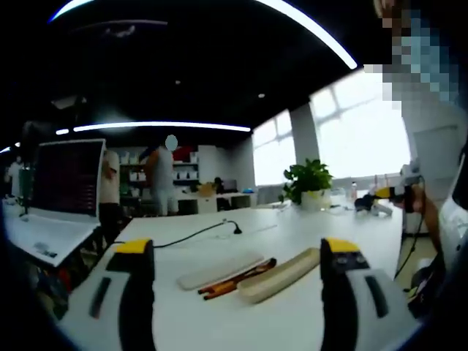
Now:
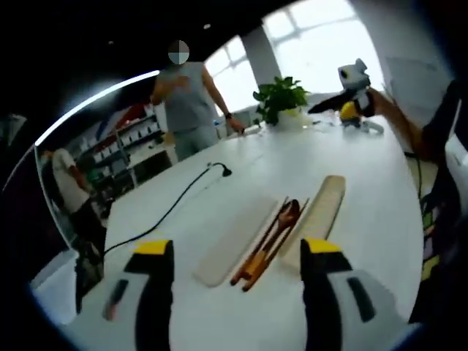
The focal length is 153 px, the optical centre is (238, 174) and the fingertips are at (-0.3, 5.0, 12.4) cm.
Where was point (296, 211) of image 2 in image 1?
[271, 265]
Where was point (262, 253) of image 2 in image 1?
[232, 282]
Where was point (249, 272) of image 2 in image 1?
[215, 290]
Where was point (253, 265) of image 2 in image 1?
[221, 286]
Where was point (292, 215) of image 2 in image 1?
[266, 267]
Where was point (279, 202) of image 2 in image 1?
[265, 258]
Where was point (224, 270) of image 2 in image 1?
[200, 284]
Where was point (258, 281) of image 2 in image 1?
[218, 297]
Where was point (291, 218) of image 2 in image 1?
[265, 268]
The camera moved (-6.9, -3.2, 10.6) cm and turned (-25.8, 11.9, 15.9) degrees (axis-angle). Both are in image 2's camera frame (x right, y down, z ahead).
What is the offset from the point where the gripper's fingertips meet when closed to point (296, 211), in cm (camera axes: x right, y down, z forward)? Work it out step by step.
In image 1: (271, 265)
Lens distortion: too large to triangulate
Estimated depth: about 27.7 cm
Right of the camera: about 11.3 cm
Down from the camera: about 7.3 cm
From the fingertips = (right, down, depth) - fingertips = (11.3, 7.3, 27.7) - (-0.3, 5.0, 12.4) = (11.6, 2.3, 15.3) cm
Is that point where the fingertips would close? no
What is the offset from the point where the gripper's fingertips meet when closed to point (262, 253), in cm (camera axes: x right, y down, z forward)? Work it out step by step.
In image 1: (232, 282)
Lens distortion: too large to triangulate
Estimated depth: about 22.0 cm
Right of the camera: about 3.9 cm
Down from the camera: about 12.7 cm
From the fingertips = (right, down, depth) - fingertips = (3.9, 12.7, 22.0) - (-0.3, 5.0, 12.4) = (4.2, 7.7, 9.6) cm
Is that point where the fingertips would close? no
